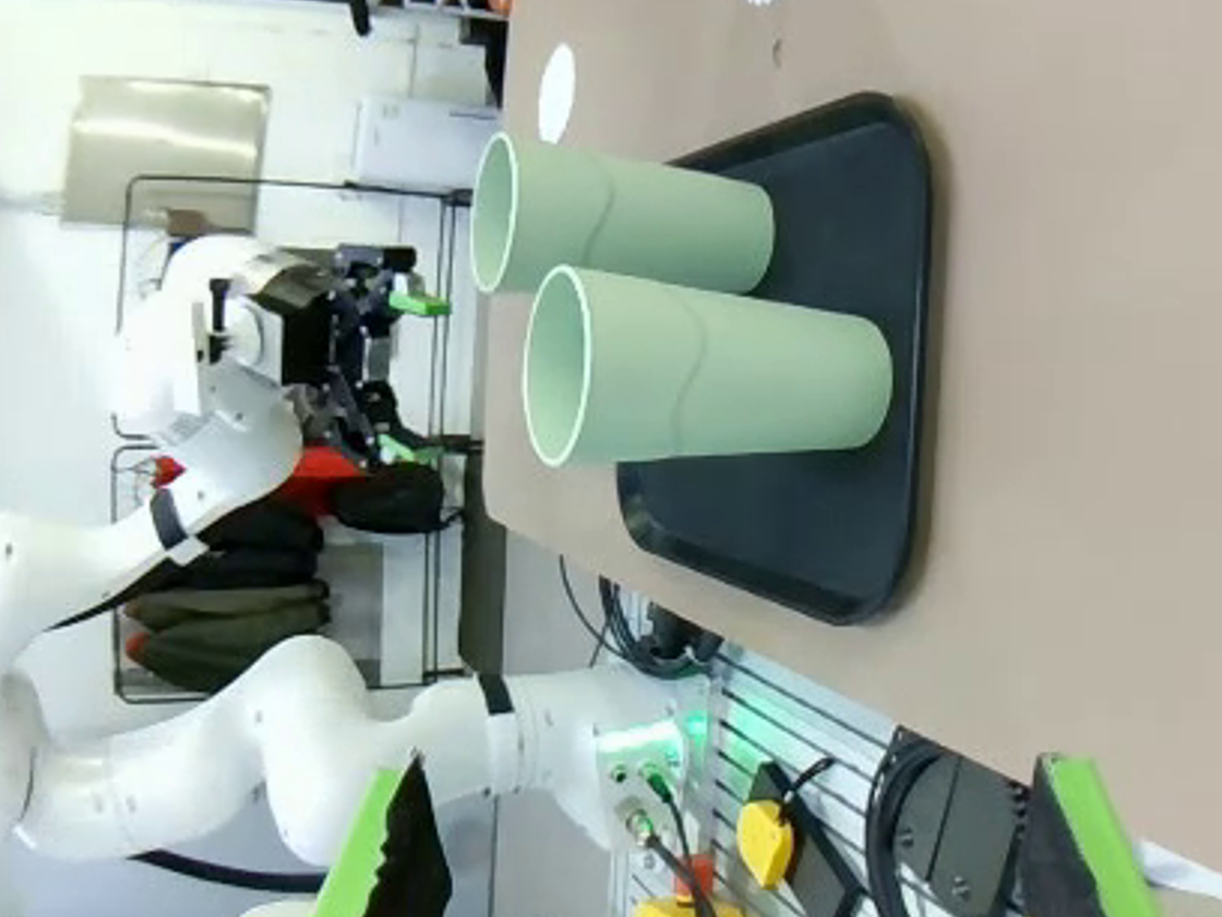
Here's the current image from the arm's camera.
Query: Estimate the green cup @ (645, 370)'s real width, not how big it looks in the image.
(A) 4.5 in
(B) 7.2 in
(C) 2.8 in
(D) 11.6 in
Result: C
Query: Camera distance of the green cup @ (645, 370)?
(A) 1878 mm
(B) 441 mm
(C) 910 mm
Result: B
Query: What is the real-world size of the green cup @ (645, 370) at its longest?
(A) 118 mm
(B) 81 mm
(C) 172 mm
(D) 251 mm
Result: C
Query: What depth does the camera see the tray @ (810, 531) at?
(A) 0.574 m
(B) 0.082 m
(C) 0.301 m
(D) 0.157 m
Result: A
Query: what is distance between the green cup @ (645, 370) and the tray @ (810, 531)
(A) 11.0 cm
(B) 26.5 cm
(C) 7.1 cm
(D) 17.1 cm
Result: D
